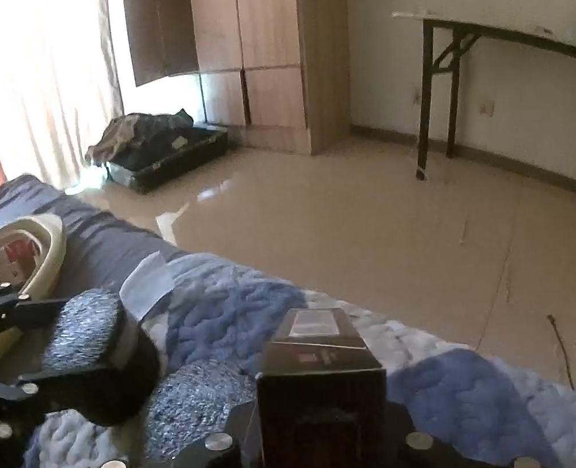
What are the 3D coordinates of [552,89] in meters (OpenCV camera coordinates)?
(1.172, -0.715, 1.210)

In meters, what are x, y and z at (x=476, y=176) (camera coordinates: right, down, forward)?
(0.854, -0.289, 1.477)

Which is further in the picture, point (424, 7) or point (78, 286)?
point (424, 7)

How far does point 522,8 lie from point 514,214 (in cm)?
96.0

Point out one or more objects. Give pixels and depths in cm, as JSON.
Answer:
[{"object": "dark red box", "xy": [321, 443], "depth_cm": 6.5}]

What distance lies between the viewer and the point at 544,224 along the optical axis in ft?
3.706

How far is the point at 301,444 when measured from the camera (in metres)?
0.065

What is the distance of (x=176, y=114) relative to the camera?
1.915 metres

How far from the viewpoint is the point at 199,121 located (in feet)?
6.876

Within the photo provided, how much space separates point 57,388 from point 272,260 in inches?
38.74

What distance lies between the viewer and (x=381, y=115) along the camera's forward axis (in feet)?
6.108

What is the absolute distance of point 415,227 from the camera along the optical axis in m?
1.178

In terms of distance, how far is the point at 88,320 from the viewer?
7.23 inches

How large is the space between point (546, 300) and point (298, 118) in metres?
1.337

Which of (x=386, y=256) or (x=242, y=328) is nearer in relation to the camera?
(x=242, y=328)

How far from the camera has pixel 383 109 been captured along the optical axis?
1832 mm

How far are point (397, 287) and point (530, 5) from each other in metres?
1.407

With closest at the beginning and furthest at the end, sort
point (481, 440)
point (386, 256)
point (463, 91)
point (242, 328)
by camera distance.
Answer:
point (481, 440)
point (242, 328)
point (386, 256)
point (463, 91)
